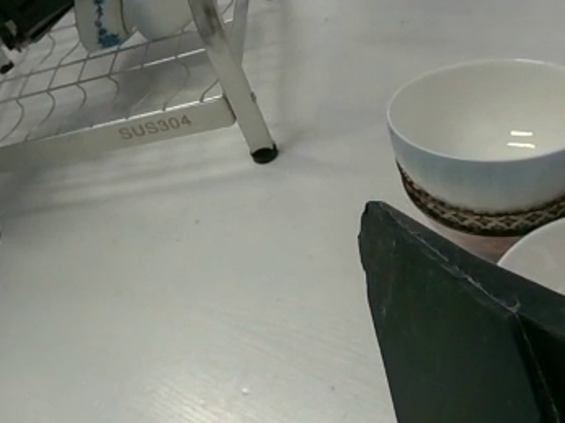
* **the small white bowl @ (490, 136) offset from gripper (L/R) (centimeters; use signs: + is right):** 18
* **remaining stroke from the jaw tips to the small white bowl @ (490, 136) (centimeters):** 17
